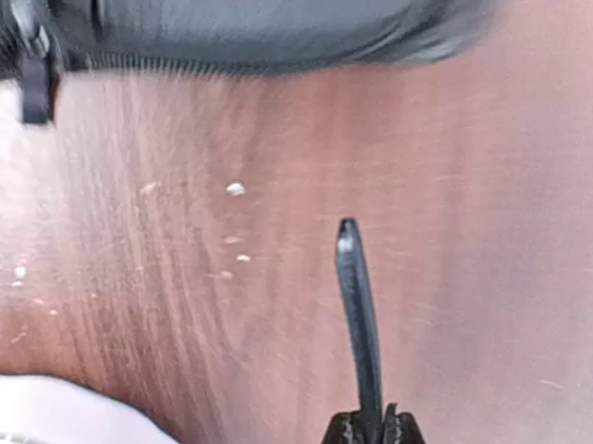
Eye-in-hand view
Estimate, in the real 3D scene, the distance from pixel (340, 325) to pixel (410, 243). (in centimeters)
3.6 cm

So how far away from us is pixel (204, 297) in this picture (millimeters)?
152 mm

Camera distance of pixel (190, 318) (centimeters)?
15.4 cm

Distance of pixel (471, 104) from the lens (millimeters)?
140 mm

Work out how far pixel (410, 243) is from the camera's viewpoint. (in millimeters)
154 mm

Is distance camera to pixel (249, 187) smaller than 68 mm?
no

